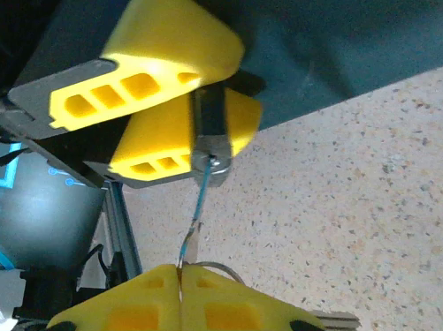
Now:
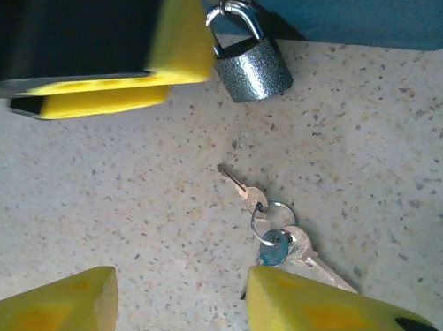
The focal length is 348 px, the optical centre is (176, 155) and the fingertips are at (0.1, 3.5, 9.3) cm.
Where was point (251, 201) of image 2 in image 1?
[417, 224]
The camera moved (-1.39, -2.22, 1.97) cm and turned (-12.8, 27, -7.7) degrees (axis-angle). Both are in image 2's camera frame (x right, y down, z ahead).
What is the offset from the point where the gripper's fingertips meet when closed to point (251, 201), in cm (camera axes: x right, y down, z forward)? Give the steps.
In image 1: (417, 224)
Lens distortion: small
Without the rotation = (417, 224) rotated by (12.8, -27, 7.7) degrees = (216, 155)
Disparity in y = 155 - 201 = -46 px
Pixels from centre = 155 - 155 = 0 px
Depth = (focal length × move down - pixels from centre × move ahead) / disparity = (348 × (-2.22) - 0 × 1.97) / (-46) = (-772.56 - 0) / (-46) = -772.56 / (-46) = 16.8 cm
Right of the camera = (x - centre x) × depth / focal length = (251 - 176) × 16.8 / 348 = 3.6 cm
Down from the camera = (y - centre y) × depth / focal length = (201 - 155) × 16.8 / 348 = 2.2 cm
From the fingertips = (right, down, depth) - fingertips = (3.6, 2.2, 16.8) - (0.1, 3.5, 9.3) = (3.5, -1.3, 7.5) cm
Is that point where the fingertips would close? no
